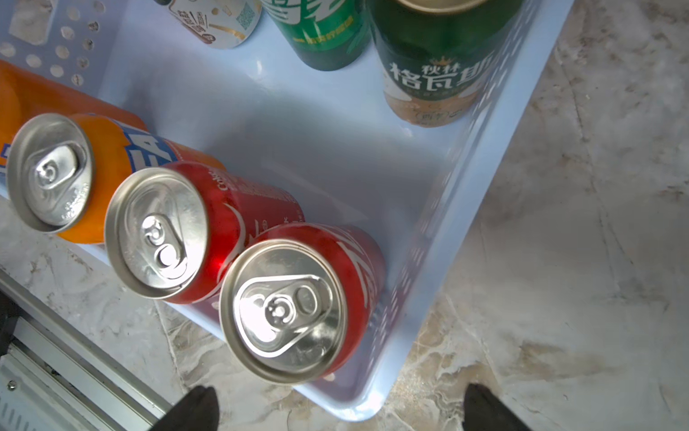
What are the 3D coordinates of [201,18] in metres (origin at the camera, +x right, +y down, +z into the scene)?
(-0.099, -0.127, 0.214)

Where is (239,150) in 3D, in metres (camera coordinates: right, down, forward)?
(-0.087, -0.049, 0.251)

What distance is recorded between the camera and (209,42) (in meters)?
0.24

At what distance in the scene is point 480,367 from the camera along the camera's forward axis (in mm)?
209

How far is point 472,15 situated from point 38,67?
0.31 metres

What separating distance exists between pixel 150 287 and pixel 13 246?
0.31 metres

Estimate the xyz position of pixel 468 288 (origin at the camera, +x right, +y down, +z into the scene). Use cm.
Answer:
(8.7, 4.8, 21.2)

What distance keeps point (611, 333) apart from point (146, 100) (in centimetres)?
39.2

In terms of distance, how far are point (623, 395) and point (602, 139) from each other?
152mm

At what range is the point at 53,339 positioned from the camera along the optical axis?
296 millimetres

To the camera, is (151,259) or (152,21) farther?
(152,21)

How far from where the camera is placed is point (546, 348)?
0.658 ft

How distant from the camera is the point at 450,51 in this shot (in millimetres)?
122

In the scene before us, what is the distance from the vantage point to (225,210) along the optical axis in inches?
5.43

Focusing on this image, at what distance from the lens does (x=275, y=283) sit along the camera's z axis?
0.12 m

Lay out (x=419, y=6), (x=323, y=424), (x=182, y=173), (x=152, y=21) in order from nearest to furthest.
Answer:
(x=419, y=6) → (x=182, y=173) → (x=323, y=424) → (x=152, y=21)

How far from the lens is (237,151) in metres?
0.25

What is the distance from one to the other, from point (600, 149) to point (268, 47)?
0.25m

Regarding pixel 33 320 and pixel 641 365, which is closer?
pixel 641 365

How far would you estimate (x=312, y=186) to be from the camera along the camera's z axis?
0.776 ft

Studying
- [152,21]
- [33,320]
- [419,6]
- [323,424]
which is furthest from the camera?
[33,320]

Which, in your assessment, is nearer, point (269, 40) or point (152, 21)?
point (269, 40)

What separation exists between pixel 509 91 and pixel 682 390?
8.23 inches
